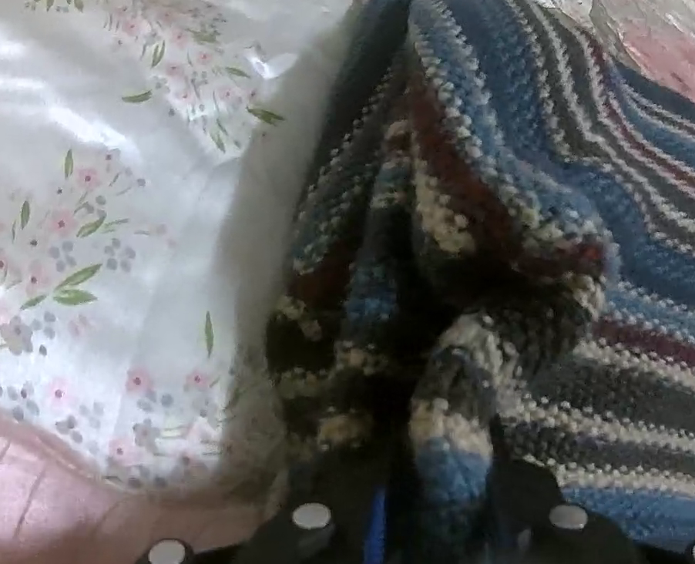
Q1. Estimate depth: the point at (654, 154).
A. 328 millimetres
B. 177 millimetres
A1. B.

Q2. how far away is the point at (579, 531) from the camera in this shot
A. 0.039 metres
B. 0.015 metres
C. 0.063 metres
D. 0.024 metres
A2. C.

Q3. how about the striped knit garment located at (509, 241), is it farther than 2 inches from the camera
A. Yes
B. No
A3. A.

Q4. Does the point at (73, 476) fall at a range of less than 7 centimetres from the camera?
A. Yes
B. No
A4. B.

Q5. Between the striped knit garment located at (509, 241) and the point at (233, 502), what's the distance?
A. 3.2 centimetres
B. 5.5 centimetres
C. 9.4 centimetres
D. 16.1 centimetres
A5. C.

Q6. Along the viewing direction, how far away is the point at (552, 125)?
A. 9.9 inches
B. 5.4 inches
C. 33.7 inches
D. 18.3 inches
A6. B.

